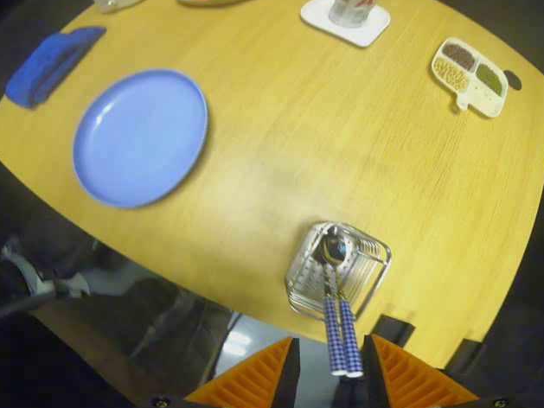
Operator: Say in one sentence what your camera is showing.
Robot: A light wooden table seen from above holds a blue plate, a small container with two checkered-handled utensils, a divided tray and a blue cloth-like item, with orange and black gripper fingers at the bottom edge.
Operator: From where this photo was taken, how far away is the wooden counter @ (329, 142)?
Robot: approx. 14.3 inches
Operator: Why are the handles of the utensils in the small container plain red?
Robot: They aren't plain red; they have a blue and white checkered pattern.
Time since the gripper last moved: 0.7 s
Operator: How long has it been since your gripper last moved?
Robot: 0.7 seconds
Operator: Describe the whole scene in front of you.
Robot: You are looking down at a light wooden tabletop with a round blue plate on the left and a small container holding two utensils near the front edge. A white divided tray with small coloured pieces sits at the upper right, and a white base with an object on it is at the top. A blue cloth-like item lies at the upper left, and the area beyond the table is dark.
